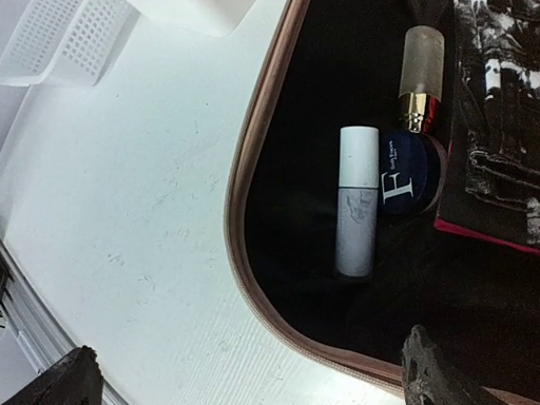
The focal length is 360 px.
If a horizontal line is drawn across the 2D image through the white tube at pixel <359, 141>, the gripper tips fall below it.
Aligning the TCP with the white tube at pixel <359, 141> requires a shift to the right.
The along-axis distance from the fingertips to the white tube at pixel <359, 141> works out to 18.5 cm.
